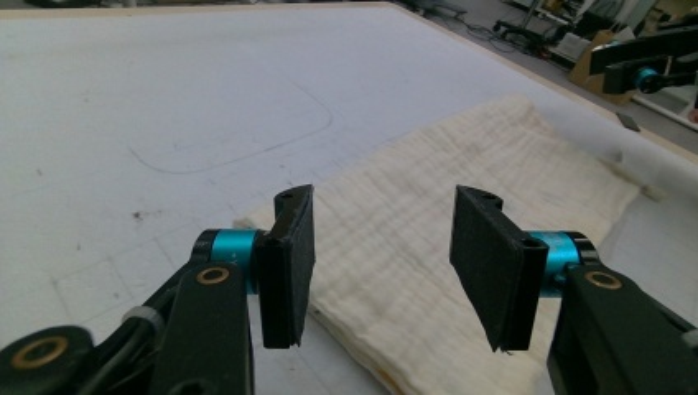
Which sits in front relative to the camera, the surface at (491, 132) or the surface at (152, 83)?
Answer:
surface at (152, 83)
Quick check: how far is the surface at (585, 282) from the surface at (514, 140) (centimetres)? Just the number.
Answer:
28.9
Would you say the surface at (104, 158) lies more than 10 centimeters from where the camera is?
Answer:
yes
how far is the surface at (104, 158) from the surface at (283, 323) in real life
(Unit: centimetres) Just the number.
Answer:
17.9
From the surface at (150, 259), how far is the surface at (152, 83) (centimetres)? Just the number.
Answer:
16.0
